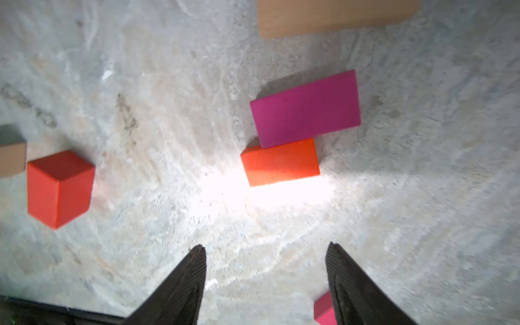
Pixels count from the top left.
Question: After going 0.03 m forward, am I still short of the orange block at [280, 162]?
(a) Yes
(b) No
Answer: a

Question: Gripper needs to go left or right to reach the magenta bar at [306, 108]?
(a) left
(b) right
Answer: b

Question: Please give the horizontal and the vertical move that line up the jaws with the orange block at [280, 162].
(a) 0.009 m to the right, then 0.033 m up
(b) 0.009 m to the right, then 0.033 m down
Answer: a

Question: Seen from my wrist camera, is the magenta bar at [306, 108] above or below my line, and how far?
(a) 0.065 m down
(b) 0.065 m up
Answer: b

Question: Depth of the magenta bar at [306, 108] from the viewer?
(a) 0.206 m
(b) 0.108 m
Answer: b

